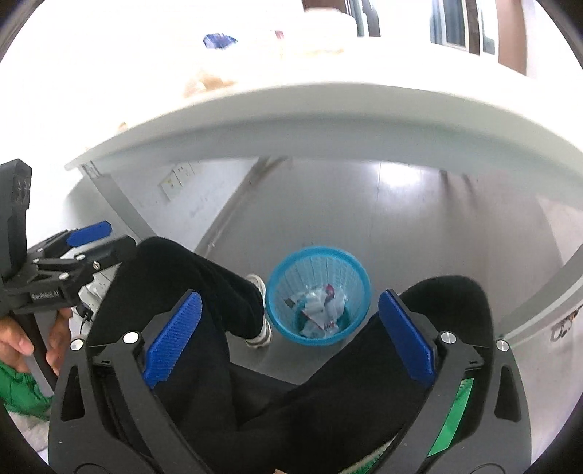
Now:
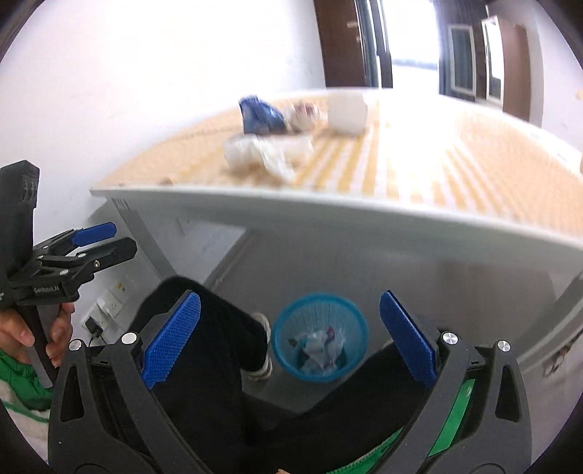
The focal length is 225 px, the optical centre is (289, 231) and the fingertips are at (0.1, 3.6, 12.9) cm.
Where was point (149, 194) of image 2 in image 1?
[109, 144]
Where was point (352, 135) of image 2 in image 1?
[330, 54]
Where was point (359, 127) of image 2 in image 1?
[337, 44]
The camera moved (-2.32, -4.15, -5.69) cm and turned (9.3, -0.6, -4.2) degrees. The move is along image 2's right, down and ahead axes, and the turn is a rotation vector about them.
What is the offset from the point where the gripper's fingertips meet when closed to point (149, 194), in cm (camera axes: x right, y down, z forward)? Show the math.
Same point in image 1: (109, 144)
Lens distortion: too large to triangulate
Depth by eye: about 27.7 cm
Right of the camera: about -20.4 cm
Down from the camera: about -5.4 cm
From the fingertips = (right, down, depth) - fingertips = (-20.4, -5.4, 27.7) - (0.1, 3.6, 12.9) = (-20.5, -9.0, 14.8) cm
If I closed now, would that point be between the fingertips? no
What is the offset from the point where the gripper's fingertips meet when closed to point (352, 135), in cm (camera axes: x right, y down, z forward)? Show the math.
Same point in image 1: (330, 54)
Lens distortion: too large to triangulate
Depth by eye: about 30.5 cm
Right of the camera: about 9.5 cm
Down from the camera: about -14.5 cm
From the fingertips = (right, down, depth) - fingertips = (9.5, -14.5, 30.5) - (0.1, 3.6, 12.9) = (9.4, -18.1, 17.6) cm
If I closed now, would that point be between the fingertips? no
